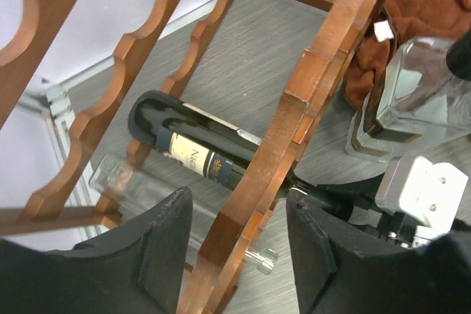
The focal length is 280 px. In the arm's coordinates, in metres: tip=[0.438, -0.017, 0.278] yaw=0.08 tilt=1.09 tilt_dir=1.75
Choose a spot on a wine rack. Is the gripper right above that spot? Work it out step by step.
Wine rack: at (245, 212)
Going straight down, the gripper lands at: (239, 193)
Gap right in the image ≈ 0.004 m
Gap up in the image ≈ -0.010 m
Image right, in the arm's axes = (cos(yaw), sin(yaw)) = (cos(0.08), sin(0.08)) = (0.997, 0.080)
Image up, in the arm's axes = (-sin(yaw), cos(yaw)) = (-0.080, 0.997)
Move = gap right · image right + gap up · image up = 0.004 · (0.997, 0.080) + (-0.010) · (-0.080, 0.997) = (0.005, -0.010) m
New position = tip + move = (0.438, -0.017) + (0.005, -0.010) = (0.443, -0.027) m
Length of the move = √(0.005² + (-0.010)²) = 0.011 m
Lined up (within 0.02 m)? 0.011 < 0.02, so yes
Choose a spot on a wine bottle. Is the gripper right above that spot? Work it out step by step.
Wine bottle: at (428, 101)
Going straight down, the gripper lands at: (239, 193)
Gap right in the image ≈ 0.123 m
Gap up in the image ≈ 0.065 m
Image right, in the arm's axes = (cos(yaw), sin(yaw)) = (cos(0.08), sin(0.08)) = (0.997, 0.080)
Image up, in the arm's axes = (-sin(yaw), cos(yaw)) = (-0.080, 0.997)
Move = gap right · image right + gap up · image up = 0.123 · (0.997, 0.080) + 0.065 · (-0.080, 0.997) = (0.117, 0.075) m
New position = tip + move = (0.438, -0.017) + (0.117, 0.075) = (0.555, 0.058) m
Length of the move = √(0.117² + 0.075²) = 0.139 m
Lined up (within 0.02 m)? 0.139 ≥ 0.02, so no
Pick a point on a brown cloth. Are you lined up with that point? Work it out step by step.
Brown cloth: at (443, 19)
Going straight down, the gripper lands at: (239, 193)
Gap right in the image ≈ 0.219 m
Gap up in the image ≈ 0.227 m
Image right, in the arm's axes = (cos(yaw), sin(yaw)) = (cos(0.08), sin(0.08)) = (0.997, 0.080)
Image up, in the arm's axes = (-sin(yaw), cos(yaw)) = (-0.080, 0.997)
Move = gap right · image right + gap up · image up = 0.219 · (0.997, 0.080) + 0.227 · (-0.080, 0.997) = (0.200, 0.244) m
New position = tip + move = (0.438, -0.017) + (0.200, 0.244) = (0.638, 0.227) m
Length of the move = √(0.200² + 0.244²) = 0.315 m
Lined up (within 0.02 m)? 0.315 ≥ 0.02, so no
